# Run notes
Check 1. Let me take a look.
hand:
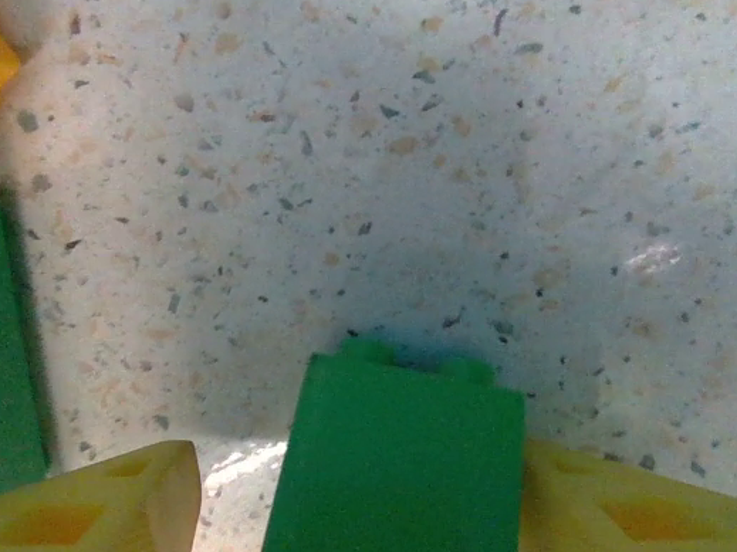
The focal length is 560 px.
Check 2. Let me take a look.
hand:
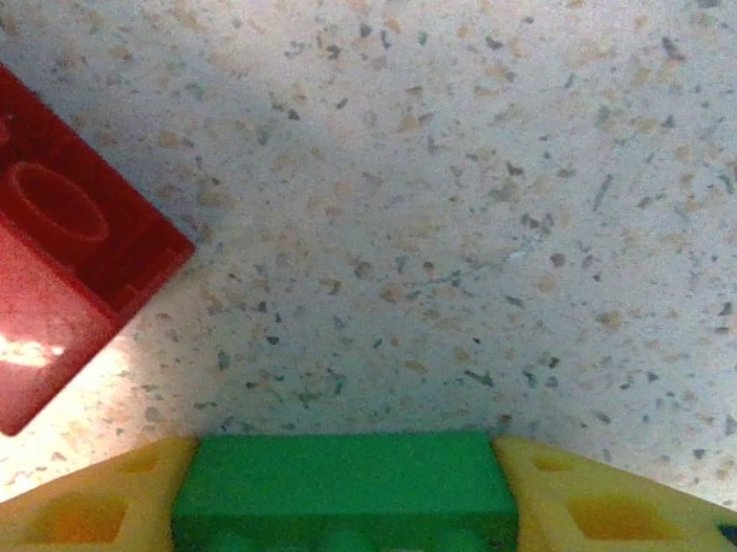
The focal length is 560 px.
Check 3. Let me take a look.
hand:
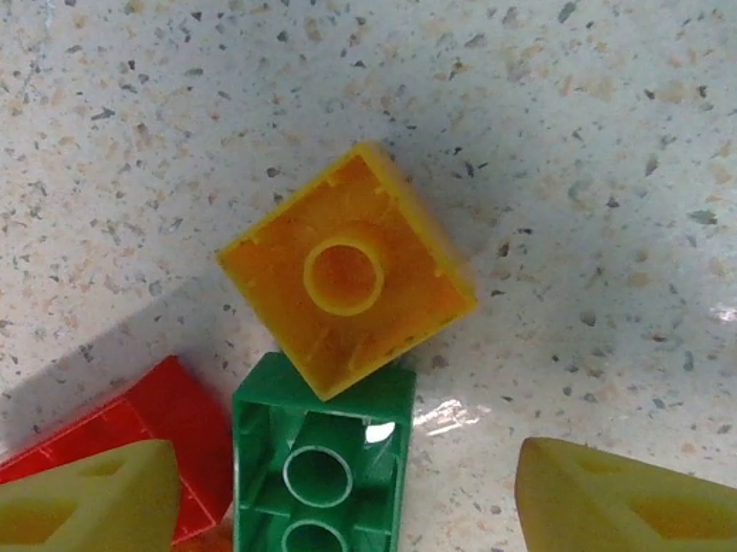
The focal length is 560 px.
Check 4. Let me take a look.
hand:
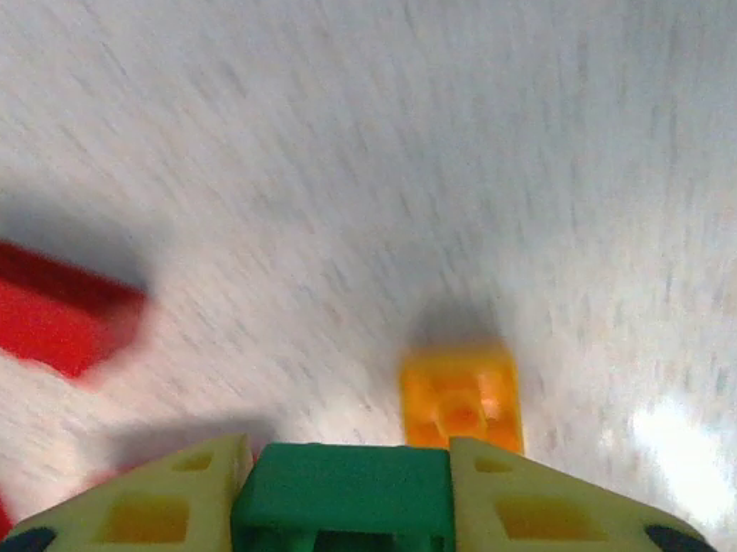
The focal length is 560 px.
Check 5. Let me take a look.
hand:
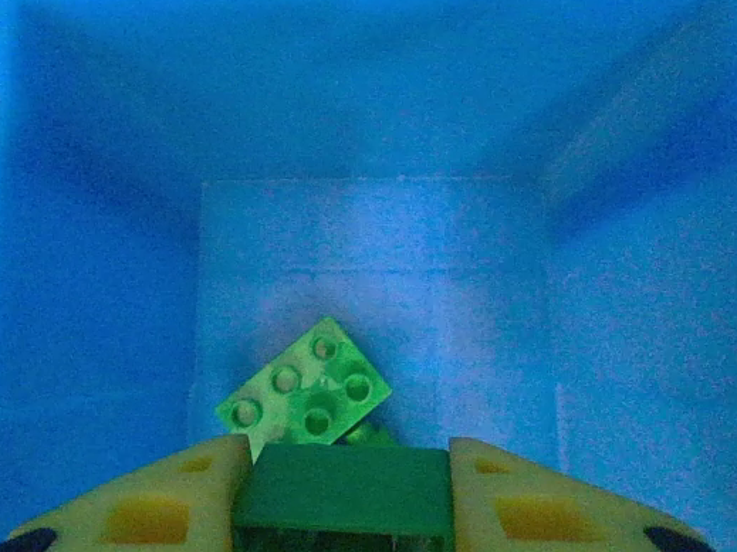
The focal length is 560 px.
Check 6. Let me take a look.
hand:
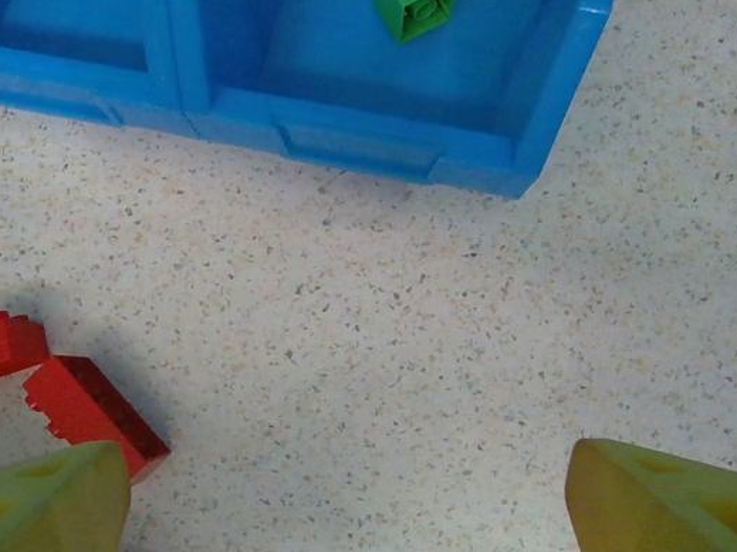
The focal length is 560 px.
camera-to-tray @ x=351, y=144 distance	239 mm
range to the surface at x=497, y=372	268 mm
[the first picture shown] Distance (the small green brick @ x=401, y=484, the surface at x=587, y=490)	24 mm
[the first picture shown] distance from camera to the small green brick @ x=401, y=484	74 mm
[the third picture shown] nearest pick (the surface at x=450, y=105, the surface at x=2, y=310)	The surface at x=450, y=105
